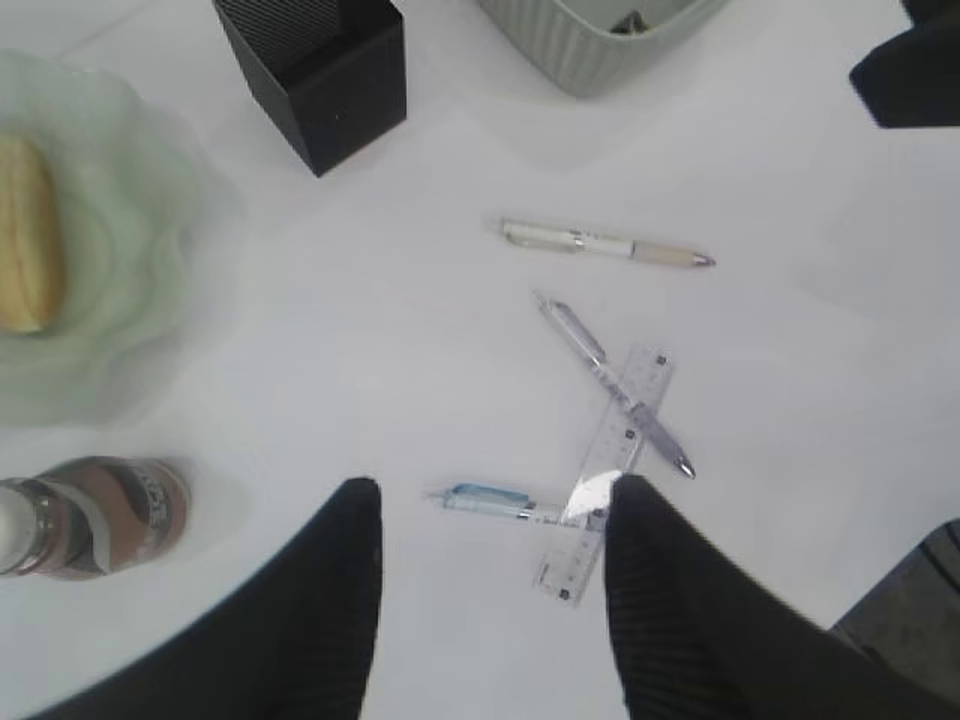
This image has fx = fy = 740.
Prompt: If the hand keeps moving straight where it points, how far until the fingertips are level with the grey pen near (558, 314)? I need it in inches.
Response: 12.7 inches

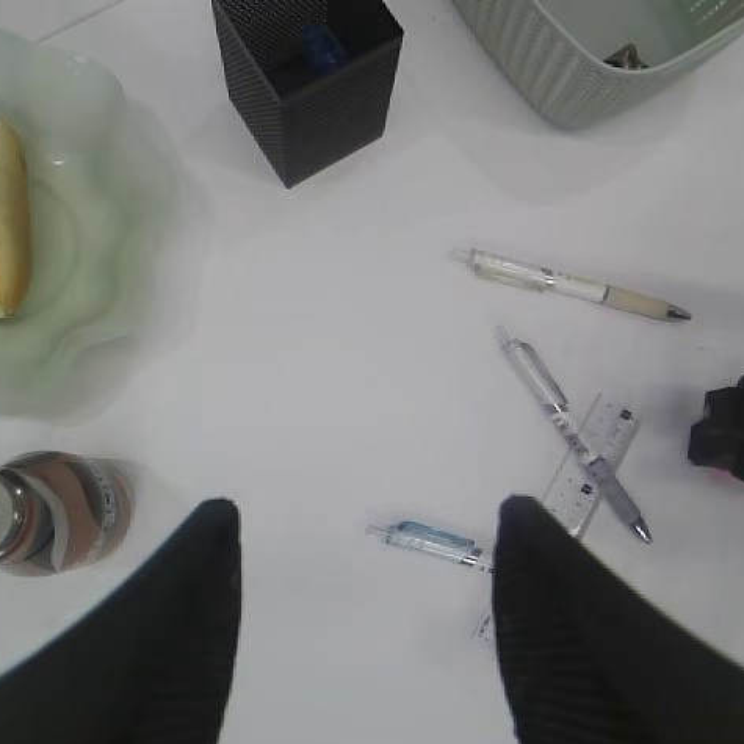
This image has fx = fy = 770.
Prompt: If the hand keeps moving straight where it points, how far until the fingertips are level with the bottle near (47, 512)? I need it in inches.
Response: 6.7 inches

